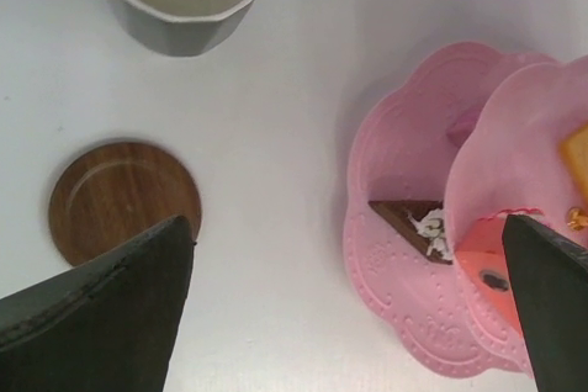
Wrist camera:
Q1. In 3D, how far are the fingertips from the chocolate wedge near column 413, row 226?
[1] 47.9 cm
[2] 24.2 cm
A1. [2]

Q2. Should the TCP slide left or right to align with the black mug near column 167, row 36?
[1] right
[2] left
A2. [2]

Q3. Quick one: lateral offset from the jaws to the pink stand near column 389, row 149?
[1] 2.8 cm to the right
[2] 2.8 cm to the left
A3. [1]

